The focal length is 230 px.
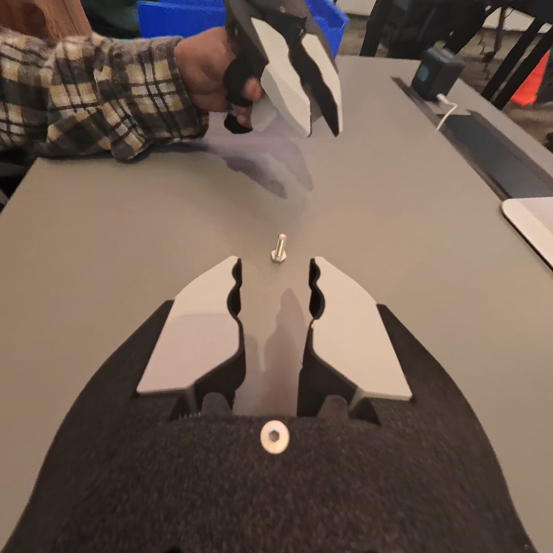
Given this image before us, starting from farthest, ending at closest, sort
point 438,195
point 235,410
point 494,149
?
1. point 494,149
2. point 438,195
3. point 235,410

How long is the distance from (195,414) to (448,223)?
328 mm

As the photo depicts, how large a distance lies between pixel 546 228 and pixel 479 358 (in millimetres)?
221

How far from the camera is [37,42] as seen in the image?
0.775ft

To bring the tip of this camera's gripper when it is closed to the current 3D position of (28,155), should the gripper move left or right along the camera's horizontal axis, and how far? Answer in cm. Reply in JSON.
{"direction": "left", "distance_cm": 30.3}

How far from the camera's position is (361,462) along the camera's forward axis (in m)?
0.05

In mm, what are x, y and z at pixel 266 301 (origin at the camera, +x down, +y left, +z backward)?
(22, 9, -205)

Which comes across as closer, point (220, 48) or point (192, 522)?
point (192, 522)

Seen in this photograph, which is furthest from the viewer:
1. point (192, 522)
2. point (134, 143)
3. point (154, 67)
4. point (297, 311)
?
point (134, 143)

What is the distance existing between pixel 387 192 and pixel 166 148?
0.29 metres

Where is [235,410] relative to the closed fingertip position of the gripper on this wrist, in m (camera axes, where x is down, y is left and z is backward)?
(0.102, 0.028, -0.016)

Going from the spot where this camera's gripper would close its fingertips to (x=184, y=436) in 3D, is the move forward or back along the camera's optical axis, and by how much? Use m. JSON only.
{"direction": "back", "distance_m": 0.095}

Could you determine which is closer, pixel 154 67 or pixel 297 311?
pixel 297 311

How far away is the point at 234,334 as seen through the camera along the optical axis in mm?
78

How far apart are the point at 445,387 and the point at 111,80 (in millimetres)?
356

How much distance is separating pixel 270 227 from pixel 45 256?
20.8 cm

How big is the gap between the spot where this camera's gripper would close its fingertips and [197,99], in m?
0.23

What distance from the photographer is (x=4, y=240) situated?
0.700 feet

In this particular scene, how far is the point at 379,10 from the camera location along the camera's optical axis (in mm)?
897

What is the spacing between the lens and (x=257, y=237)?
242 millimetres

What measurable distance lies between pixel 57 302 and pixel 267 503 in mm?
230

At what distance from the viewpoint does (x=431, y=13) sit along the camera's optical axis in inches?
61.56

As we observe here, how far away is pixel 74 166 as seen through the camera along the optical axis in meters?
0.27

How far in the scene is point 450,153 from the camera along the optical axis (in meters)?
0.36

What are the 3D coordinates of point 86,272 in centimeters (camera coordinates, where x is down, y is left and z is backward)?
(-0.4, 16.7, -20.4)

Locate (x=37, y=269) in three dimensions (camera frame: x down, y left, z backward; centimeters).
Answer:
(-0.6, 20.8, -20.1)

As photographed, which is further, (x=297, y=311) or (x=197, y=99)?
(x=197, y=99)
